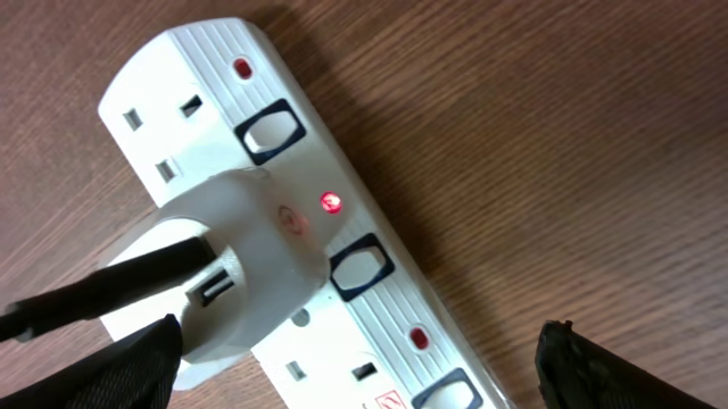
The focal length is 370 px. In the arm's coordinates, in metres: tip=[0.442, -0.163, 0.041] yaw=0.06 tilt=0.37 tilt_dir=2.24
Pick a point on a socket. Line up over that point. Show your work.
Socket: at (393, 312)
Going straight down, the gripper lands at: (378, 299)
Error right in the picture ≈ 0.005 m
Error up in the picture ≈ -0.005 m
Picture right, in the arm's axes = (cos(yaw), sin(yaw)) = (cos(0.06), sin(0.06)) = (0.998, 0.060)
Picture up, in the arm's axes = (-sin(yaw), cos(yaw)) = (-0.060, 0.998)
Move = error right × picture right + error up × picture up = 0.005 × (0.998, 0.060) + (-0.005) × (-0.060, 0.998) = (0.005, -0.005) m
New position = tip + move = (0.442, -0.163) + (0.005, -0.005) = (0.447, -0.168) m
Length of the move = √(0.005² + (-0.005)²) = 0.007 m
Lined up before moving (within 0.02 m)? 0.007 < 0.02, so yes
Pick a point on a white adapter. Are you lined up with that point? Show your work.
White adapter: at (245, 243)
Going straight down, the gripper lands at: (378, 299)
Error right in the picture ≈ -0.028 m
Error up in the picture ≈ 0.025 m
Picture right, in the arm's axes = (cos(yaw), sin(yaw)) = (cos(0.06), sin(0.06)) = (0.998, 0.060)
Picture up, in the arm's axes = (-sin(yaw), cos(yaw)) = (-0.060, 0.998)
Move = error right × picture right + error up × picture up = -0.028 × (0.998, 0.060) + 0.025 × (-0.060, 0.998) = (-0.029, 0.023) m
New position = tip + move = (0.442, -0.163) + (-0.029, 0.023) = (0.413, -0.140) m
Length of the move = √((-0.029)² + 0.023²) = 0.037 m
Lined up (within 0.02 m)? 0.037 ≥ 0.02, so no
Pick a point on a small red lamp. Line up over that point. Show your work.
Small red lamp: at (331, 202)
Going straight down, the gripper lands at: (378, 299)
Error right in the picture ≈ -0.016 m
Error up in the picture ≈ 0.031 m
Picture right, in the arm's axes = (cos(yaw), sin(yaw)) = (cos(0.06), sin(0.06)) = (0.998, 0.060)
Picture up, in the arm's axes = (-sin(yaw), cos(yaw)) = (-0.060, 0.998)
Move = error right × picture right + error up × picture up = -0.016 × (0.998, 0.060) + 0.031 × (-0.060, 0.998) = (-0.018, 0.030) m
New position = tip + move = (0.442, -0.163) + (-0.018, 0.030) = (0.424, -0.133) m
Length of the move = √((-0.018)² + 0.030²) = 0.035 m
Lined up before moving (within 0.02 m)? 0.035 ≥ 0.02, so no
